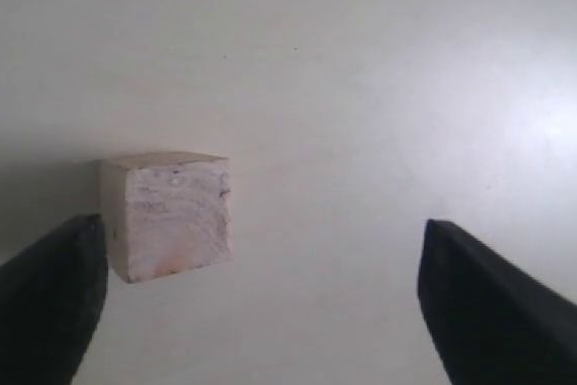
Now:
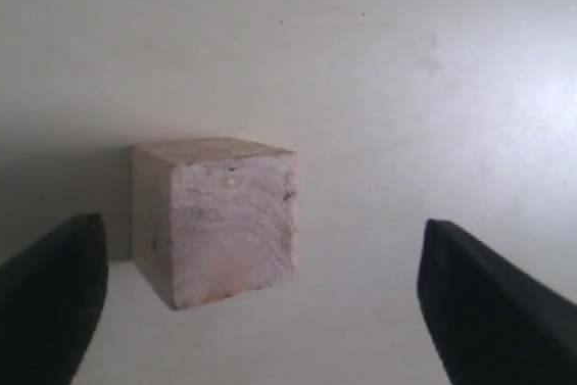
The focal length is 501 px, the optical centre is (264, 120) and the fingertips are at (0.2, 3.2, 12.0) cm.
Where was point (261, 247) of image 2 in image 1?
[201, 234]
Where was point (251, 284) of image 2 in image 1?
[193, 263]
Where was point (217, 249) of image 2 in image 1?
[164, 235]
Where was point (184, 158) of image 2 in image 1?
[137, 164]
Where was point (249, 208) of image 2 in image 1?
[190, 203]
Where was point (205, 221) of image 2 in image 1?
[154, 212]
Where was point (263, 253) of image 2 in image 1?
[203, 238]
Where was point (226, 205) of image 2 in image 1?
[171, 200]
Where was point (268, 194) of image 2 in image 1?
[206, 191]
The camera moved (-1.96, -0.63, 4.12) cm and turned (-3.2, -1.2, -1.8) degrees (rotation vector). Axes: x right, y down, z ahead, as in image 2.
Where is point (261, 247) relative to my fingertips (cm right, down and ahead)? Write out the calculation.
In image 1: (201, 234)
Lens distortion: small
Corrected for the turn = (201, 234) rotated by (3.2, 1.2, 1.8) degrees = (209, 203)
Shift in x = 209 − 261 = -52 px
Pixels from centre = 209 − 264 = -55 px
Depth = (focal length × move right − pixels from centre × move ahead) ÷ shift = (501 × (-1.96) − (-55) × 4.12) ÷ (-52) = (-981.96 − (-226.6)) ÷ (-52) = -755.36 ÷ (-52) = 14.5 cm
Right of the camera = (x − centre x) × depth ÷ focal length = (261 − 264) × 14.5 ÷ 501 = -0.1 cm
Down from the camera = (y − centre y) × depth ÷ focal length = (247 − 120) × 14.5 ÷ 501 = 3.7 cm
From the fingertips = (right, down, depth) − fingertips = (-0.1, 3.7, 14.5) − (0.2, 3.2, 12.0) = (-0.3, 0.5, 2.5) cm
Would the fingertips close on that exact spot? no
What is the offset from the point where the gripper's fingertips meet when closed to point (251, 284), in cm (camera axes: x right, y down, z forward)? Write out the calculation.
In image 1: (193, 263)
Lens distortion: small
Corrected for the turn = (193, 263) rotated by (3.2, 1.2, 1.8) degrees = (201, 231)
Shift in y = 231 − 284 = -53 px
Pixels from centre = 231 − 120 = 111 px
Depth = (focal length × move down − pixels from centre × move ahead) ÷ shift = (501 × (-0.63) − 111 × 4.12) ÷ (-53) = (-315.63 − 457.32) ÷ (-53) = -772.95 ÷ (-53) = 14.6 cm
Right of the camera = (x − centre x) × depth ÷ focal length = (251 − 264) × 14.6 ÷ 501 = -0.4 cm
Down from the camera = (y − centre y) × depth ÷ focal length = (284 − 120) × 14.6 ÷ 501 = 4.8 cm
From the fingertips = (right, down, depth) − fingertips = (-0.4, 4.8, 14.6) − (0.2, 3.2, 12.0) = (-0.6, 1.6, 2.6) cm
Would the fingertips close on that exact spot? no
